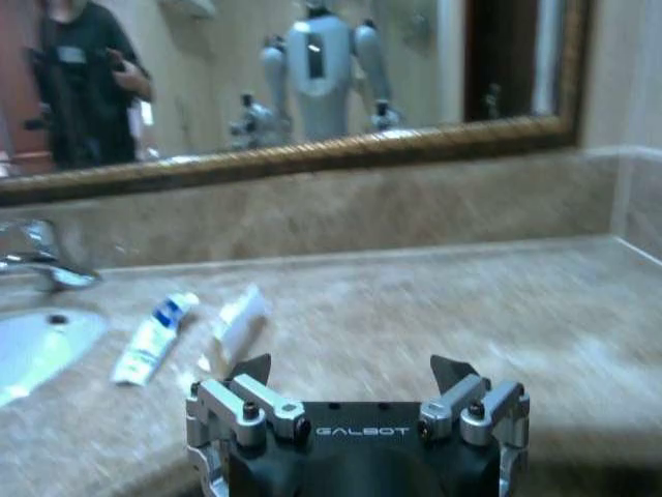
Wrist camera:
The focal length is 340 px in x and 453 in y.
in the picture how much farther away the point at (89, 243) is than the point at (500, 355)
No need to be exact. Spell it out.
=> Three hundred sixty-nine millimetres
Measure the straight-line distance from the point at (576, 184) to the point at (108, 474). No need to be exact. Spell it out.
=> Seven hundred fifty-seven millimetres
Do you see a white packet anywhere?
=> Yes
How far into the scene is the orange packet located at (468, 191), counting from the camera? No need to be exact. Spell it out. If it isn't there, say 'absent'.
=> absent
